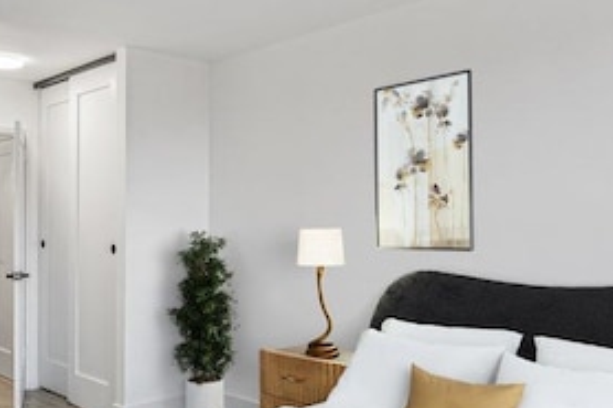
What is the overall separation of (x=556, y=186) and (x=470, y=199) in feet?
1.50

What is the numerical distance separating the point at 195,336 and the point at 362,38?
7.39ft

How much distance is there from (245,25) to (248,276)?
1.71 meters

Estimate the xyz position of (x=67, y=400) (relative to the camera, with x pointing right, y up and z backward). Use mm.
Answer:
(-1924, -1579, -5445)

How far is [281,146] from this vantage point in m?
4.69

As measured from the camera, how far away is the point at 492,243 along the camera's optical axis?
140 inches

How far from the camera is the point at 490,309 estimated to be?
338cm

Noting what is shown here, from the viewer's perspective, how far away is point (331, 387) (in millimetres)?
3685

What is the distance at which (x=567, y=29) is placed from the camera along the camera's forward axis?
333cm

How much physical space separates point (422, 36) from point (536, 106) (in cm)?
81

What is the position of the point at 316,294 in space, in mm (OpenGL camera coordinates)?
(58, -583, -4436)

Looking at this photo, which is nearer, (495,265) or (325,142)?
(495,265)

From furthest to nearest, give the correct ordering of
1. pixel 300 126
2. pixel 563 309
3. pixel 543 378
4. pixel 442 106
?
pixel 300 126
pixel 442 106
pixel 563 309
pixel 543 378

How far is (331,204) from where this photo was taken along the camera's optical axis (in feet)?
14.3

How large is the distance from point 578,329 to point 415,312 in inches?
33.8

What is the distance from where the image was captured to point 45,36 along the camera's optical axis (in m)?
4.45

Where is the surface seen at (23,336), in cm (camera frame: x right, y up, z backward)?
(-208, -97, -498)

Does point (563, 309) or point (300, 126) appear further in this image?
point (300, 126)

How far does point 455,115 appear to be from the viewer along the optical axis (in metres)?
3.74

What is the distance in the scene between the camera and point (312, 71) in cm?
452

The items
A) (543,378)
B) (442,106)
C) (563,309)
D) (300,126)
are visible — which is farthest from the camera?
(300,126)

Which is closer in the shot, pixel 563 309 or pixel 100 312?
pixel 563 309

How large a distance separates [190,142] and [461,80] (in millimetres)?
2198
